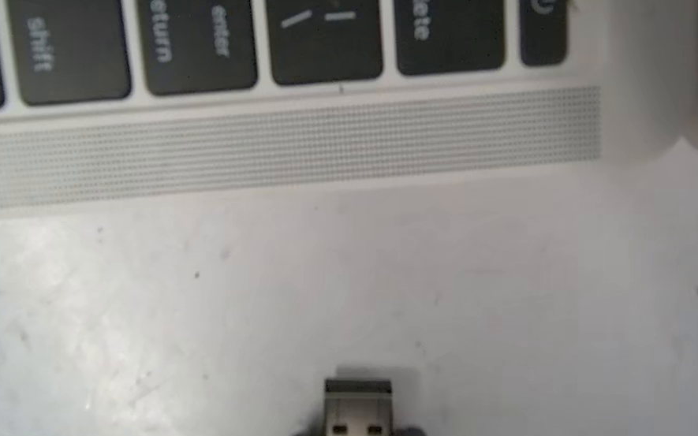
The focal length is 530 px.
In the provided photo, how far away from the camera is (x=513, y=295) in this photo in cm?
9.5

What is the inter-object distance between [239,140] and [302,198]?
13 mm

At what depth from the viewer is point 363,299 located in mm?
94

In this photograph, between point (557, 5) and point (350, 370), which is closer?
point (557, 5)

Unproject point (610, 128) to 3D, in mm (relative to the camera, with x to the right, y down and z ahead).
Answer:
(43, -14, 86)

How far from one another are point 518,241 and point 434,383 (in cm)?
2.9

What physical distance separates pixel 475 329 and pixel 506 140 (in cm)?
3.2

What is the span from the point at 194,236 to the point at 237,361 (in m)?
0.02

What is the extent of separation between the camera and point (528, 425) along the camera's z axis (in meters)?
0.10

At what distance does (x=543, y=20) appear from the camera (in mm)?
78

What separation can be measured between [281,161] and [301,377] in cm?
3.7

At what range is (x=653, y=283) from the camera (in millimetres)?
96

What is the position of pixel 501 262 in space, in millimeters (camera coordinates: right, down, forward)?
(27, 7, 93)

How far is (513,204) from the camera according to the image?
0.09 m

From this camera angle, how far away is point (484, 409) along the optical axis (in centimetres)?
10.1

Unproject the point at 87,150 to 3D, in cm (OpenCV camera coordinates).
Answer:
(-4.1, -1.0, 8.3)

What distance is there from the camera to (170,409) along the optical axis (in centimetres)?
9.8

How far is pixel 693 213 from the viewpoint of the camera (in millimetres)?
92

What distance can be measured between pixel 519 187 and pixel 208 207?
0.170 feet
